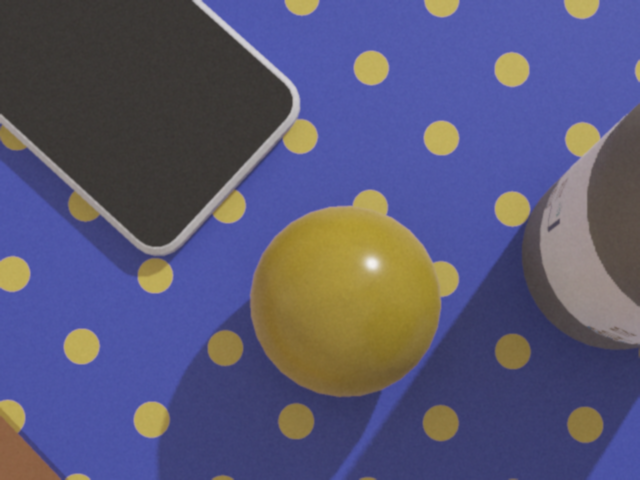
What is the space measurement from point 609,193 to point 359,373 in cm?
11.4

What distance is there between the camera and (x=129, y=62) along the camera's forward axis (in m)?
0.469

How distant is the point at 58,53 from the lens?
18.48 inches

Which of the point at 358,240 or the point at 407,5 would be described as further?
the point at 407,5

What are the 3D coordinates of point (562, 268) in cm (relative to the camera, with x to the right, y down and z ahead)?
(6.6, 0.8, 40.3)

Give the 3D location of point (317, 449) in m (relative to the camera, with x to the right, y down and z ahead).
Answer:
(-0.001, 0.066, 0.464)

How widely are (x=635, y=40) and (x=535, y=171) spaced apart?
54 mm

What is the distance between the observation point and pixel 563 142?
0.475 meters

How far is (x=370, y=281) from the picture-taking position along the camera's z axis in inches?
16.28

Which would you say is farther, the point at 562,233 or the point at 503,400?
the point at 503,400

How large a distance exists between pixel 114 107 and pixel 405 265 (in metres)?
0.112

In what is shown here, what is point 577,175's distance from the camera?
1.253 feet

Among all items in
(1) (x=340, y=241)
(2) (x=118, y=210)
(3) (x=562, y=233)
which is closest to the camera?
(3) (x=562, y=233)

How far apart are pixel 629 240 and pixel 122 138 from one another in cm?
19.4

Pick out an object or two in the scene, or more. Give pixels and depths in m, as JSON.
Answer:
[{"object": "ball", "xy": [345, 301], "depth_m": 0.412}]

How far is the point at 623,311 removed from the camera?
1.218 ft

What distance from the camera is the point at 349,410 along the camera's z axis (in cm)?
46.5

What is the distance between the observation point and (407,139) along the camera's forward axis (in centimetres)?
47.5
